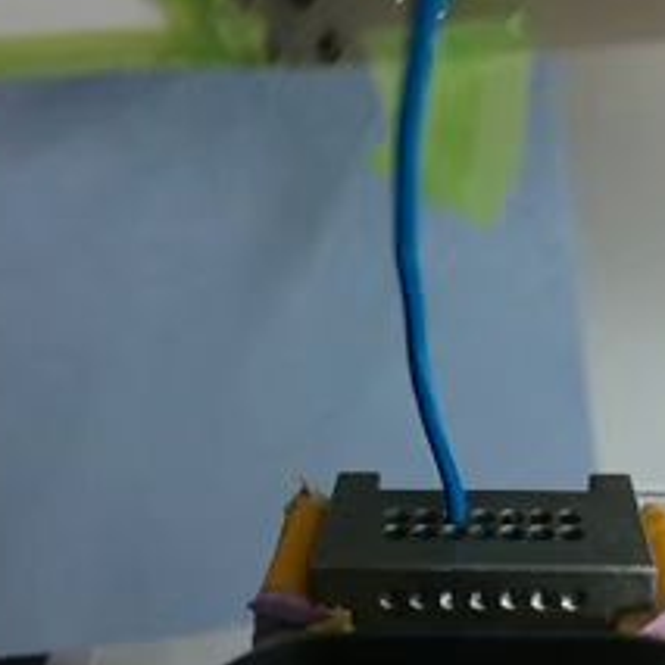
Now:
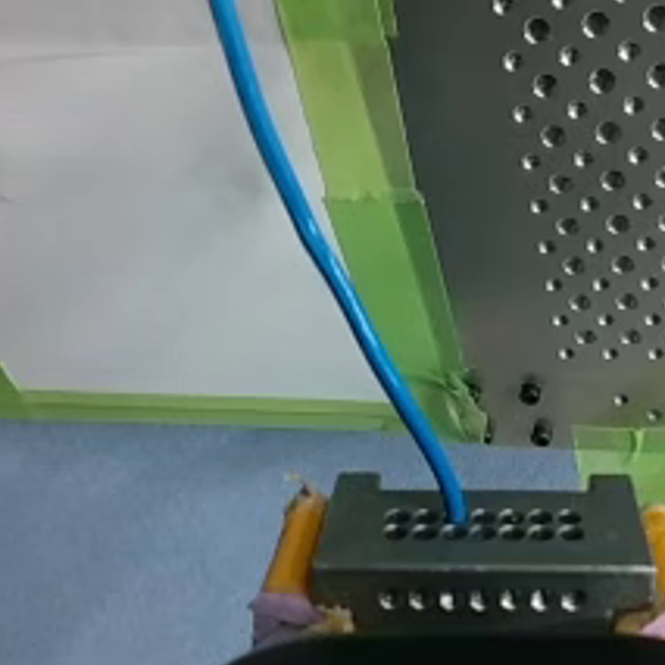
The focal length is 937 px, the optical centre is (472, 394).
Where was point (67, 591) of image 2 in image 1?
out of view
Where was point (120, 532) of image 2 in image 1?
out of view
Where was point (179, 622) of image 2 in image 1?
[10, 319]
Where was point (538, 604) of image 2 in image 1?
moved
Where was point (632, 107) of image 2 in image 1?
out of view
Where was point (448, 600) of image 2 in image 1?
moved
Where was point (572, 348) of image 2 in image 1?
out of view
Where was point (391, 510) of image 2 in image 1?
on the gripper
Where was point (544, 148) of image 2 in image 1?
out of view
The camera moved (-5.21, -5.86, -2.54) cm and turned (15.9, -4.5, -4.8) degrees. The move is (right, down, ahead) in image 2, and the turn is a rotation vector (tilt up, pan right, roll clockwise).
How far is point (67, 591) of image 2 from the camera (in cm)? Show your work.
In image 1: out of view, so can't triangulate
Depth ~ 67.3 cm
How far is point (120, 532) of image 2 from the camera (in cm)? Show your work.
In image 1: out of view, so can't triangulate
Depth ~ 65.4 cm
